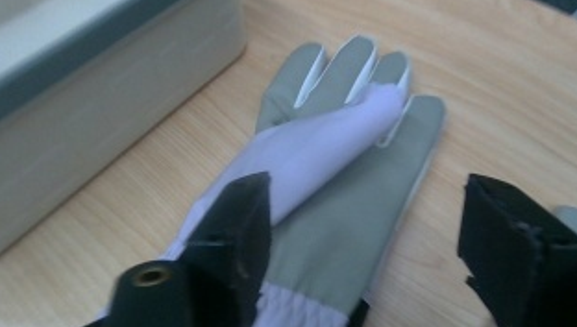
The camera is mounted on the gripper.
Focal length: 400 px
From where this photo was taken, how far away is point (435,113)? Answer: 24.5 cm
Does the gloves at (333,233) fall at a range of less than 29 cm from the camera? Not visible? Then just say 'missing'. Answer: yes
